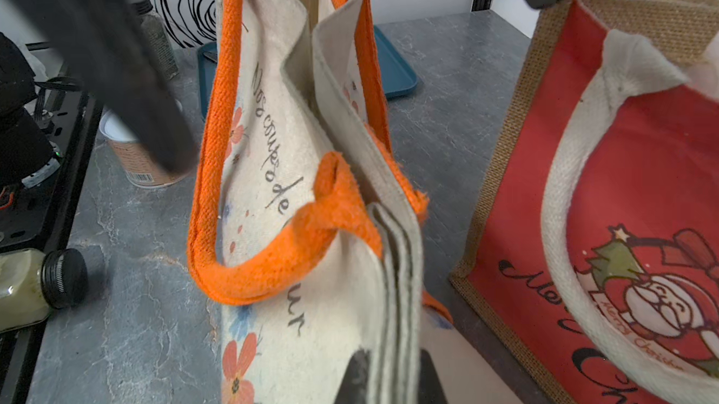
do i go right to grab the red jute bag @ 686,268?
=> yep
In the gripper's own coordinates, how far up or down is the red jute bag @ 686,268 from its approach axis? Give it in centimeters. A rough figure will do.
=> down 4 cm
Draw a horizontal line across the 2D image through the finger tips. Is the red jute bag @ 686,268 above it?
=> yep
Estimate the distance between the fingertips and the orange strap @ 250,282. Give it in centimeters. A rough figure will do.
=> 6 cm
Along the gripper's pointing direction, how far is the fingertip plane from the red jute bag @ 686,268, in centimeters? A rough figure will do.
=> 9 cm
